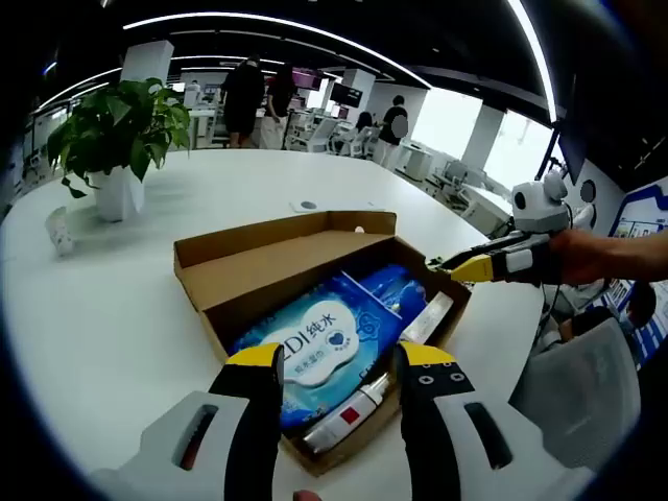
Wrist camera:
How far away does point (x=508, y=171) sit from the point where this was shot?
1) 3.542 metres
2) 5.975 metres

1

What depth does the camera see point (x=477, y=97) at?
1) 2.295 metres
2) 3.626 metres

2

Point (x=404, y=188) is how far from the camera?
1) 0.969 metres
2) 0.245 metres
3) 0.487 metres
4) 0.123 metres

1

